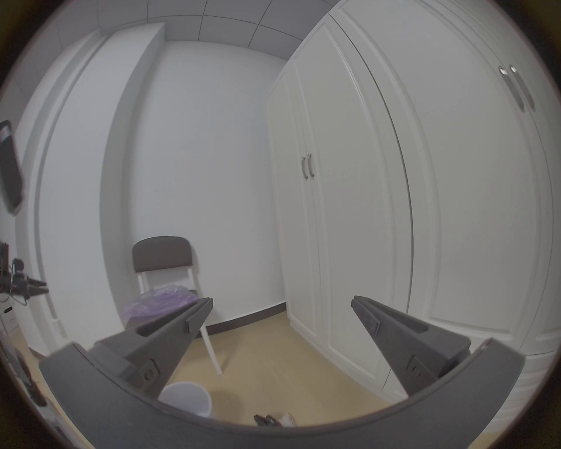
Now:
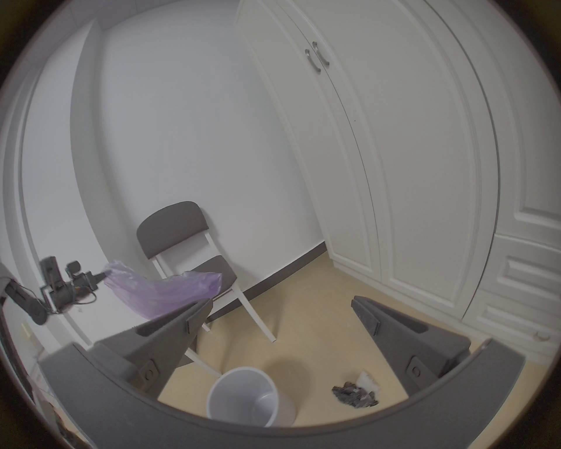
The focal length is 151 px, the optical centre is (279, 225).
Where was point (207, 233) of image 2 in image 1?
[190, 268]
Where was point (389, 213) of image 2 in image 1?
[330, 295]
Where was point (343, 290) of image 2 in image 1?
[291, 347]
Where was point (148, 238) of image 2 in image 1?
[141, 257]
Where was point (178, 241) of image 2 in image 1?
[164, 267]
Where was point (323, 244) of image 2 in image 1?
[284, 304]
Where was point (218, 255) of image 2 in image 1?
[193, 289]
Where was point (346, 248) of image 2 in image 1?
[300, 313]
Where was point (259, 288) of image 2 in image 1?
[220, 327]
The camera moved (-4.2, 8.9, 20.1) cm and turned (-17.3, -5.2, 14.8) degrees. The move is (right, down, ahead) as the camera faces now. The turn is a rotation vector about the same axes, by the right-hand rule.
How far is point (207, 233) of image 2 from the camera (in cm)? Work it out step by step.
Same point in image 1: (190, 268)
Lens distortion: too large to triangulate
Depth ≈ 80.5 cm
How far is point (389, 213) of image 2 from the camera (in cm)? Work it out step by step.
Same point in image 1: (330, 295)
Lens distortion: too large to triangulate
Depth ≈ 44.8 cm
